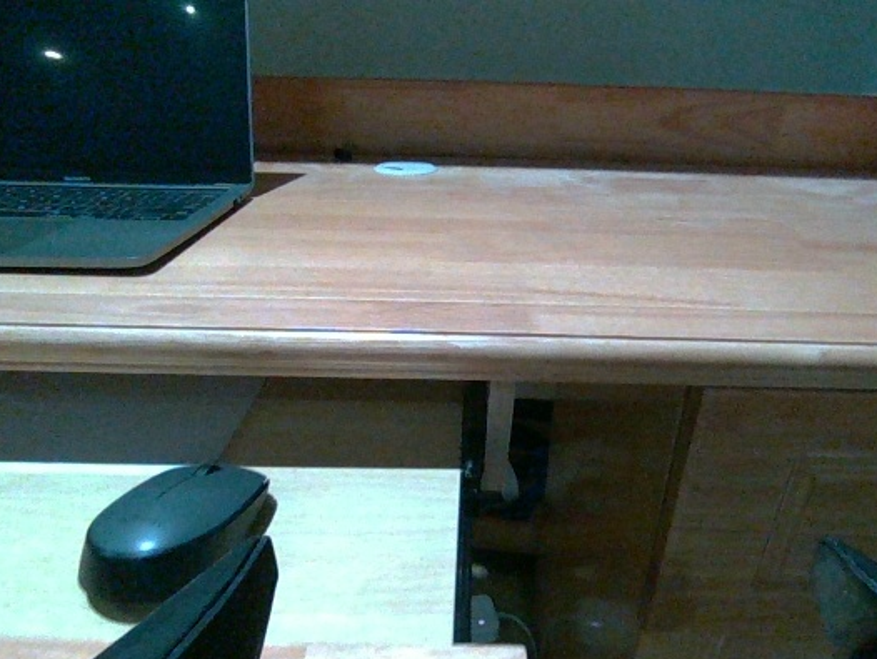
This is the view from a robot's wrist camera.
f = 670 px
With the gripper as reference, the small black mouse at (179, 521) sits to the left.
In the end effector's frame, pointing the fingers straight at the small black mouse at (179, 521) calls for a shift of 13 cm to the left and 11 cm down.
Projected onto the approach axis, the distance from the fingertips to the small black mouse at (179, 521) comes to 14 cm.
